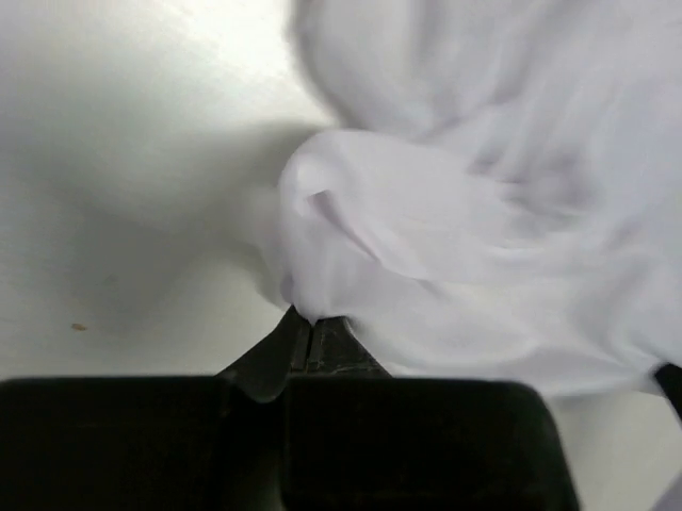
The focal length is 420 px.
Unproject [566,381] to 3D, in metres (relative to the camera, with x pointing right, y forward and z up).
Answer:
(0.181, 0.321, -0.095)

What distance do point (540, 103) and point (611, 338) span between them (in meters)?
0.194

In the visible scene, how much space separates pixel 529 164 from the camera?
23.5 centimetres

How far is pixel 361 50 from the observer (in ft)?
0.629

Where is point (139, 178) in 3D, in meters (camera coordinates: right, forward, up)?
(-0.087, 0.187, 0.036)

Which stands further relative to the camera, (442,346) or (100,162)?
(442,346)

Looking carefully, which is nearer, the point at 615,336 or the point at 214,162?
the point at 214,162

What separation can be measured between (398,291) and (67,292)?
170 mm

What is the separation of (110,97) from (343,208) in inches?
4.38

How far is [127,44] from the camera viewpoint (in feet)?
0.544

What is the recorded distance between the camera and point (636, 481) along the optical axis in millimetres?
589

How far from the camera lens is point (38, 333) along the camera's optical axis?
0.638 ft

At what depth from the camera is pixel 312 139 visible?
195mm

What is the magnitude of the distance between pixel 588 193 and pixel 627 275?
90 mm

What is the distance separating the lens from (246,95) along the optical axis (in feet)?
0.627

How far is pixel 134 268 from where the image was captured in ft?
0.659

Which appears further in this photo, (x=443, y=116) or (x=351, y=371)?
(x=443, y=116)

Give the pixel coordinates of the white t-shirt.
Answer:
(480, 213)
